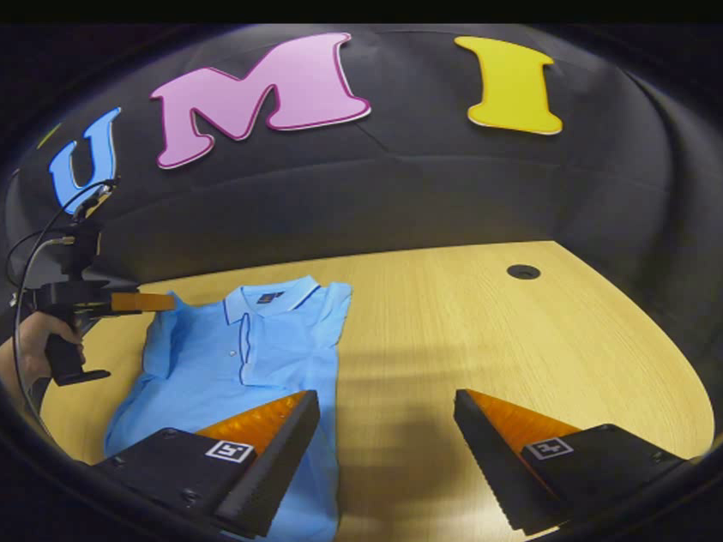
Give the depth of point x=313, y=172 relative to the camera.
Point x=313, y=172 sits about 40.8 centimeters away.
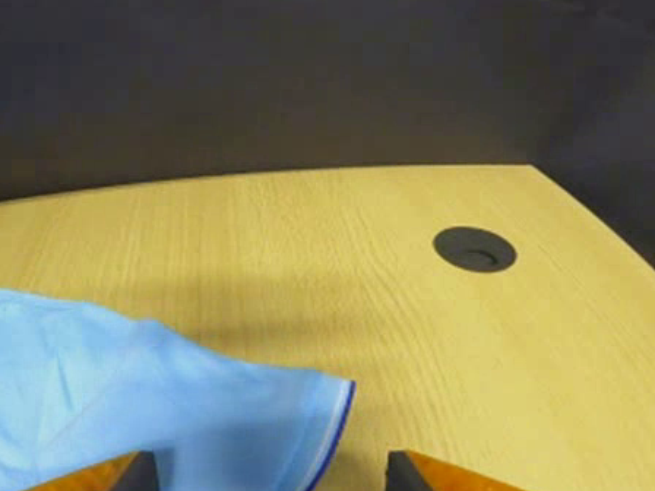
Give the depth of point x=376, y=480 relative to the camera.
Point x=376, y=480 sits about 15.7 centimeters away.
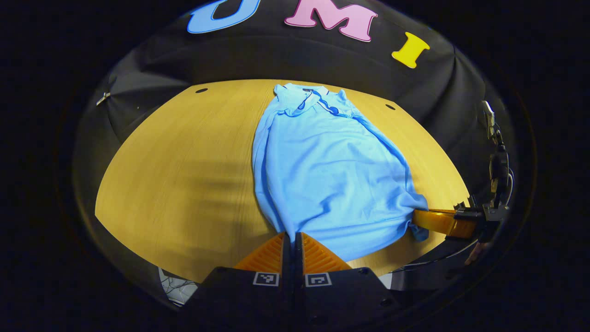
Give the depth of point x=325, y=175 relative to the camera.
Point x=325, y=175 sits about 21.4 centimeters away.
